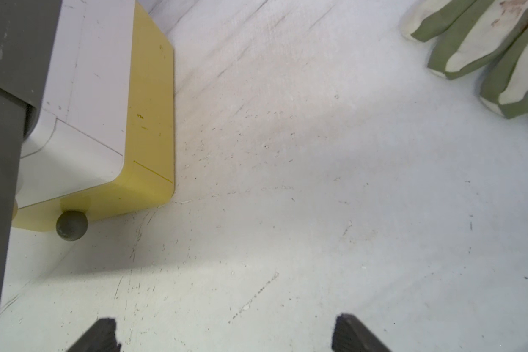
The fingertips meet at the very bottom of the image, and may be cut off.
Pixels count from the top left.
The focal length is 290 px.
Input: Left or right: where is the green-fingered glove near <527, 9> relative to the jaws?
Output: right
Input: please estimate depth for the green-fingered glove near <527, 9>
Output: roughly 20.1 cm
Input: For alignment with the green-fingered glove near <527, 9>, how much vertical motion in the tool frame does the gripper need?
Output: up 9.3 cm
